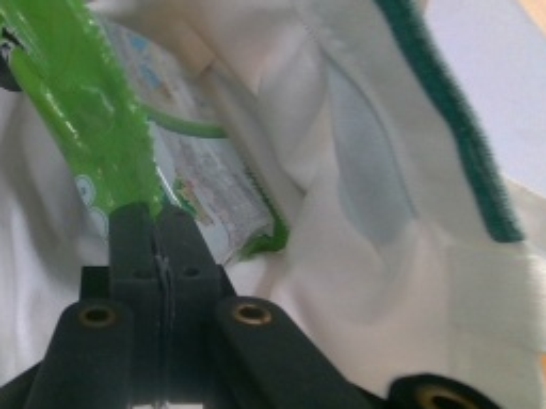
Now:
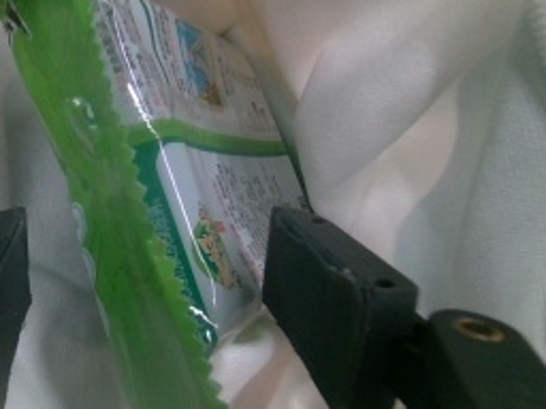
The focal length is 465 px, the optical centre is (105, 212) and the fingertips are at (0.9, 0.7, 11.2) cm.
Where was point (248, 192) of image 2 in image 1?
[205, 163]
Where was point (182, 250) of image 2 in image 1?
[167, 199]
